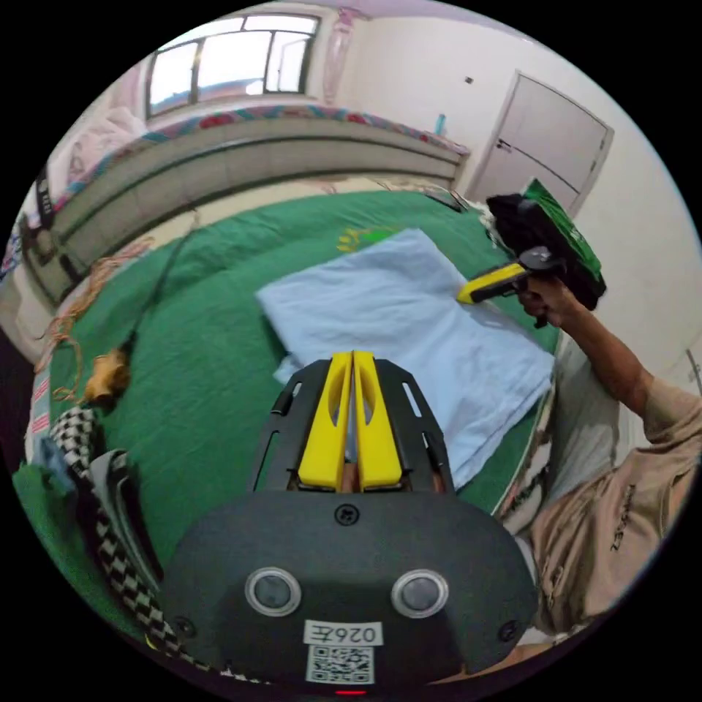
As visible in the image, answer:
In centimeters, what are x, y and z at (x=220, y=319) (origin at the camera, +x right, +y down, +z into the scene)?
(-20.8, -6.0, 27.9)

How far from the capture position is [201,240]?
35.0cm

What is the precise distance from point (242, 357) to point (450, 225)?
0.770 meters

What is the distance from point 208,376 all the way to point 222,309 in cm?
11.8

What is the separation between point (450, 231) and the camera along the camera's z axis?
56.9 cm

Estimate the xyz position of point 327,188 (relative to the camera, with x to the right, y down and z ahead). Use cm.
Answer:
(-9.6, -62.9, 60.9)

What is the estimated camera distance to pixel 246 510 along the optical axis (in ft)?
0.144

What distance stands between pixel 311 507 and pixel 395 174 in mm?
2069

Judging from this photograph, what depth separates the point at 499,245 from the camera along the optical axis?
630 mm

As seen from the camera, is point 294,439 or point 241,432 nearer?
point 294,439

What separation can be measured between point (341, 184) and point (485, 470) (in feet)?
3.211

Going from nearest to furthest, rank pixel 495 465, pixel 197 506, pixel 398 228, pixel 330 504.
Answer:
1. pixel 330 504
2. pixel 197 506
3. pixel 495 465
4. pixel 398 228

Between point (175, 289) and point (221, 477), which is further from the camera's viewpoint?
point (175, 289)

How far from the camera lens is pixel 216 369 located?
24.2cm

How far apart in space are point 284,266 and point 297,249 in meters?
0.064

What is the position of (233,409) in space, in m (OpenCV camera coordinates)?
(-0.147, 0.062, 0.222)

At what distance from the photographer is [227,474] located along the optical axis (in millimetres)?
186

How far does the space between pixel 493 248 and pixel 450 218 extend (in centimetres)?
20.3

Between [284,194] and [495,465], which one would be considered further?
[284,194]

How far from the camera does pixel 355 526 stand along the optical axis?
43mm

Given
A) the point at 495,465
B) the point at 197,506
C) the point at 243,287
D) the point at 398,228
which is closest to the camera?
the point at 197,506

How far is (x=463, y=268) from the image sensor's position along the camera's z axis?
0.460m

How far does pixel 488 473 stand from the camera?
0.223 m
